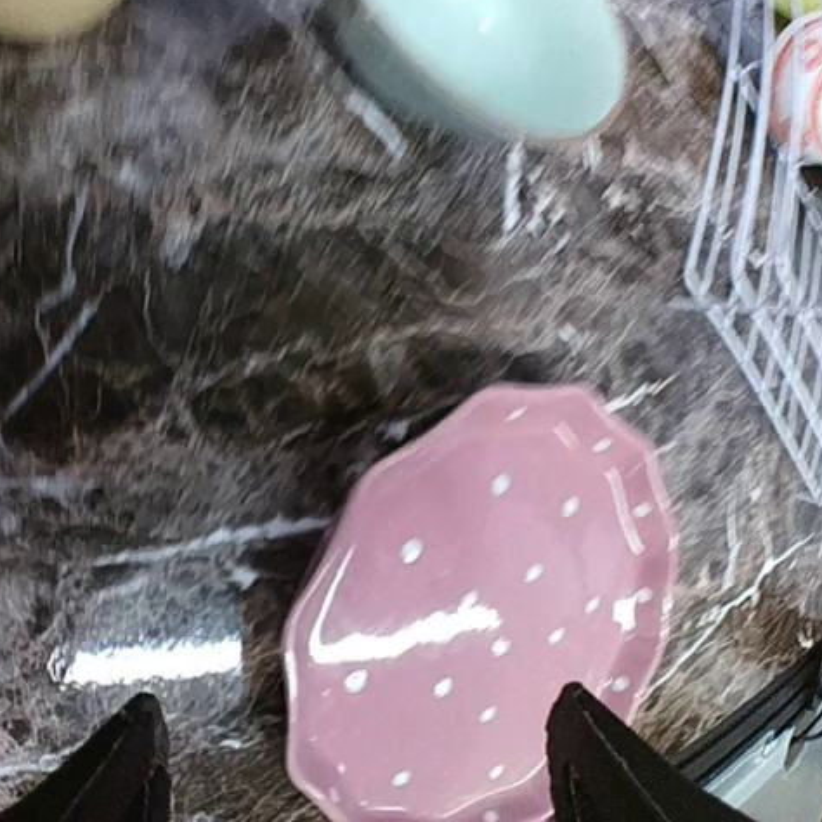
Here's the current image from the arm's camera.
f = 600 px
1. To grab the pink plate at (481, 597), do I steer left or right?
right
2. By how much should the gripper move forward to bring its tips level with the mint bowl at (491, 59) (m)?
0.16 m
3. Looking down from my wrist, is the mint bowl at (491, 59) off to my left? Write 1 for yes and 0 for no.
0
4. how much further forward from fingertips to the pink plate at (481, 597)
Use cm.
10 cm
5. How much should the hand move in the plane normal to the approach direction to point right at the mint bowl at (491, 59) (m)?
0.05 m right, 0.13 m up
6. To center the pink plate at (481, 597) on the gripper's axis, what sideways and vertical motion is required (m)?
0.05 m right, 0.06 m down
